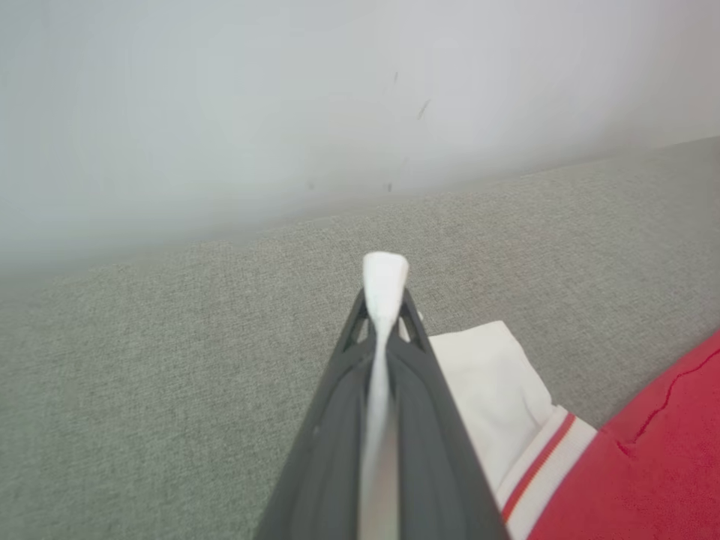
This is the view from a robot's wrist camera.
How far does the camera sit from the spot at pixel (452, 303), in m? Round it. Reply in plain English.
The spot at pixel (452, 303) sits about 0.20 meters away.

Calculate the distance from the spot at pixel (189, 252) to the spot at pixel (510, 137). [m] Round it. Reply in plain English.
It comes to 0.39 meters.

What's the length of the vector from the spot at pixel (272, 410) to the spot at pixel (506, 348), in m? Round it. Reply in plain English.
Best guess: 0.12 meters.

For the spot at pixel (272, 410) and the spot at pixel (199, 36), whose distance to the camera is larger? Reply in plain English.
The spot at pixel (199, 36) is deeper.

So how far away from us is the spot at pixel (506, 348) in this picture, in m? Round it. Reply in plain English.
Looks like 0.18 meters.

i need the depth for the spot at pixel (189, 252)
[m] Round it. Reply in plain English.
Close to 0.24 meters.

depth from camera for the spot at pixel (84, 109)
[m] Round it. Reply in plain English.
It's about 0.27 meters away.

